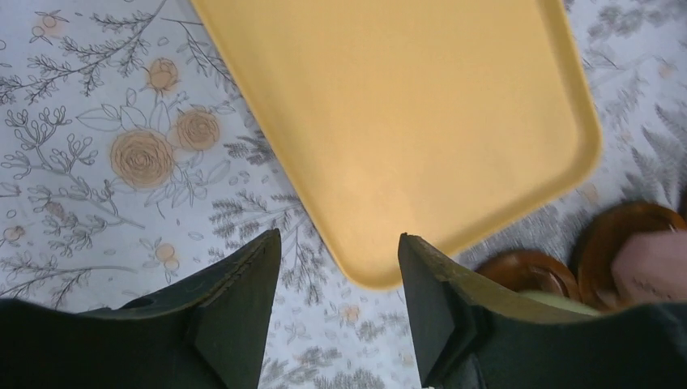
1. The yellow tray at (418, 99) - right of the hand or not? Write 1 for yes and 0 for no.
1
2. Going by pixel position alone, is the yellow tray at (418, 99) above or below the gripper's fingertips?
Above.
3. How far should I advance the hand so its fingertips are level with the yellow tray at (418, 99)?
About 129 mm.
